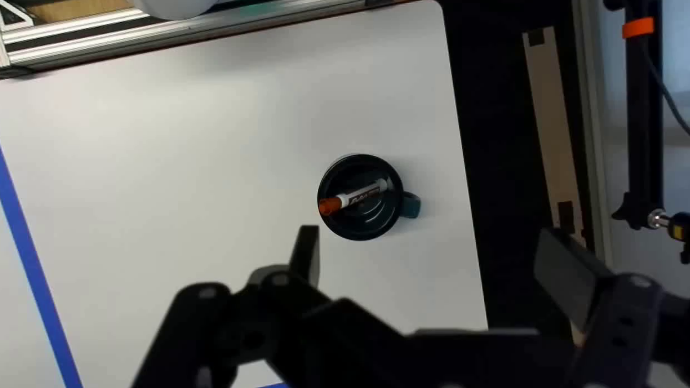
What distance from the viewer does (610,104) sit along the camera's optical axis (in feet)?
4.07

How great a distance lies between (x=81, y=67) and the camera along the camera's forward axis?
53.4 centimetres

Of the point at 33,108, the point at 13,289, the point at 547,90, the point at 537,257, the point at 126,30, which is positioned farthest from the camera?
the point at 547,90

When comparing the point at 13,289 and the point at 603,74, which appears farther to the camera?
the point at 603,74

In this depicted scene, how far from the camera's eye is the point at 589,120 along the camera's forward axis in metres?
1.34

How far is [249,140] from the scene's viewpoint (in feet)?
1.83

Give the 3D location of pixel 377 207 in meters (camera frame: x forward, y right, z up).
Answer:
(0.545, 0.043, -0.018)

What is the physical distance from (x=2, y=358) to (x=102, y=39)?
1.589ft

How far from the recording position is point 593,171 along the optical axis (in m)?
1.37

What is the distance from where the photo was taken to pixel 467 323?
61.5 cm

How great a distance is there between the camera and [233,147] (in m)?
0.56

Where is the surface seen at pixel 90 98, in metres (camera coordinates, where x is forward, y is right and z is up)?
(0.540, -0.335, 0.126)

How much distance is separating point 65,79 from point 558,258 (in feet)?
2.01

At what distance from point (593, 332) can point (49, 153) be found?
64.9cm

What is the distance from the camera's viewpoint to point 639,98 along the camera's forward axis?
39.5cm

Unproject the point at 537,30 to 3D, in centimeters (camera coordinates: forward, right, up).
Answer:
(131.7, 62.3, 53.2)

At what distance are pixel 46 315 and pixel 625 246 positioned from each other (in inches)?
55.96

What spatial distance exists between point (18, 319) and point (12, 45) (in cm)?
37.6

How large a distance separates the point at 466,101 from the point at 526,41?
0.27 metres

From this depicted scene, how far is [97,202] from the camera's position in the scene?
562 millimetres

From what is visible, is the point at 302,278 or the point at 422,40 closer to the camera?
the point at 302,278

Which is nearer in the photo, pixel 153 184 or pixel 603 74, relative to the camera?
pixel 153 184

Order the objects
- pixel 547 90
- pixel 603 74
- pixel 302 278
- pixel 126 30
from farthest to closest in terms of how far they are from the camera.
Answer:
pixel 547 90, pixel 603 74, pixel 126 30, pixel 302 278
